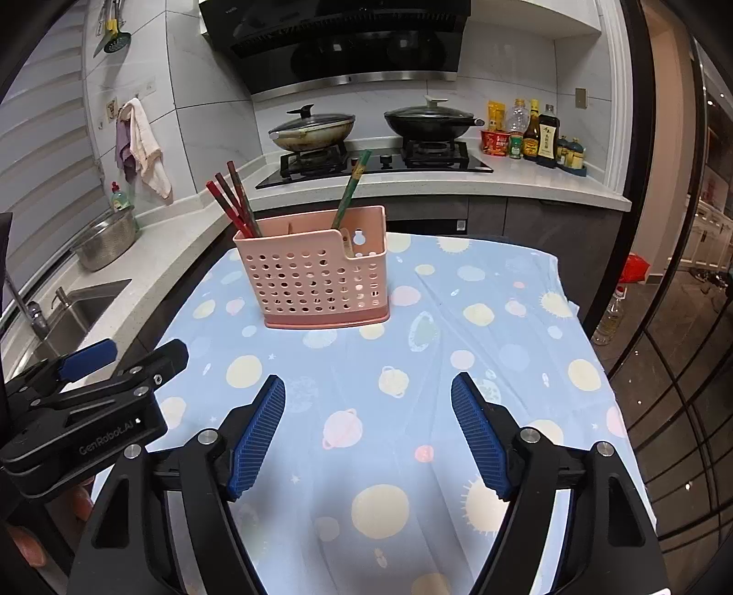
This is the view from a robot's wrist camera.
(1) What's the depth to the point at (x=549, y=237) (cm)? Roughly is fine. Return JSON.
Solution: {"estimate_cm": 77}
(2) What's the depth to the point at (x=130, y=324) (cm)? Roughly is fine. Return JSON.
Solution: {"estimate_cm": 37}
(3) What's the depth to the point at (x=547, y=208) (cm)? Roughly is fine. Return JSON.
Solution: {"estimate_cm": 71}
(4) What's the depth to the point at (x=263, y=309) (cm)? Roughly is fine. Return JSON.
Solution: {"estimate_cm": 39}
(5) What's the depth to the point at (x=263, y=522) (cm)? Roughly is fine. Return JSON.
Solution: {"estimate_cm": 20}
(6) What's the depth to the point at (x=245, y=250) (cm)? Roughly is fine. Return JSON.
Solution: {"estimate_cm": 32}
